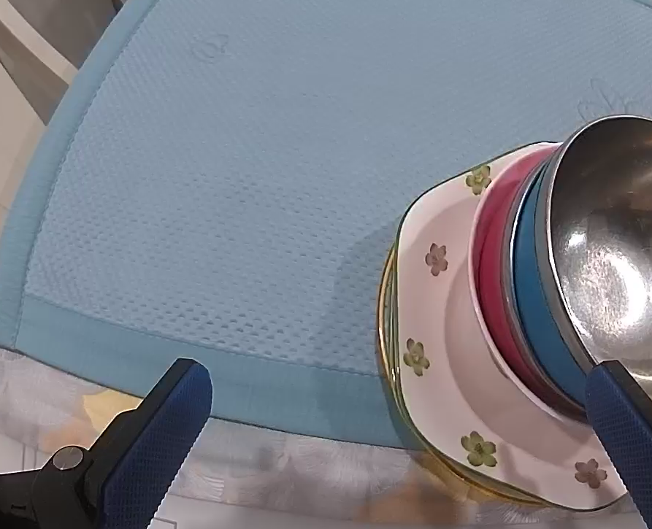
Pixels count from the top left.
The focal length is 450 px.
<question>Work out how far pixel (94, 144) is from the camera's viewpoint.
A: 0.865m B: 0.161m C: 0.494m D: 0.282m</question>
<answer>D: 0.282m</answer>
<question>in the picture how much farther away pixel (144, 193) is than pixel (455, 526)
A: 0.072m B: 0.035m C: 0.148m</question>
<answer>A: 0.072m</answer>
<question>From this vantage point, how far off is pixel (179, 99)?
A: 0.296m B: 0.636m C: 1.367m</question>
<answer>A: 0.296m</answer>
<question>Is pixel (572, 476) nearer to the point the photo was taken from than pixel (512, 114)?
A: No B: Yes</question>
<answer>B: Yes</answer>
